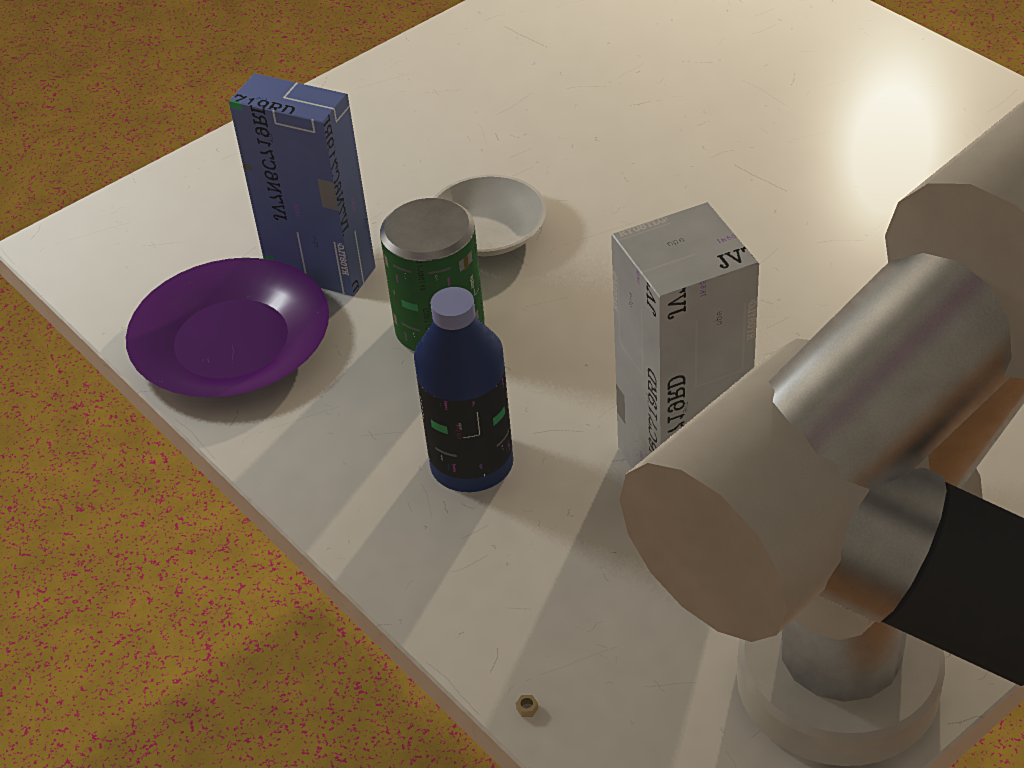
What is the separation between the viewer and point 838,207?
4.870ft

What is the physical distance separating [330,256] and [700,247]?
39.6 centimetres

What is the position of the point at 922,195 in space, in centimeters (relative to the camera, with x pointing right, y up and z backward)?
(18.1, 8.3, -75.5)

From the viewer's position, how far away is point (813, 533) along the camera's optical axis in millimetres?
770

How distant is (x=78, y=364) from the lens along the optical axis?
260.4cm

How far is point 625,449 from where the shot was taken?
128.4 cm

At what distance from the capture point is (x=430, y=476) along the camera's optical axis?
1.293 meters

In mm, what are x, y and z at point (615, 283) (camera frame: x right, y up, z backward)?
(71, 69, -1177)

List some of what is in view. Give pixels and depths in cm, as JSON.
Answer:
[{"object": "bottle", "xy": [463, 396], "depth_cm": 120.8}, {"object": "box", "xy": [678, 322], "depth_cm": 112.6}]

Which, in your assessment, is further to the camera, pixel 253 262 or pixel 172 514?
pixel 172 514

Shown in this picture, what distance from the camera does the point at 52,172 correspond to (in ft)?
9.681

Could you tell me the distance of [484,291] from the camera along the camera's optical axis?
4.716ft

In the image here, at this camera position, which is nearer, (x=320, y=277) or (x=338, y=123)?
(x=338, y=123)

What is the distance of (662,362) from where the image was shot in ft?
3.759

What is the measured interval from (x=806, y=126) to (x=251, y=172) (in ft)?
1.694

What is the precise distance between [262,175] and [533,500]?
1.165ft

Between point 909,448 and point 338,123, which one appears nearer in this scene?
point 909,448

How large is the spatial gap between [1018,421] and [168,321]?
0.684m
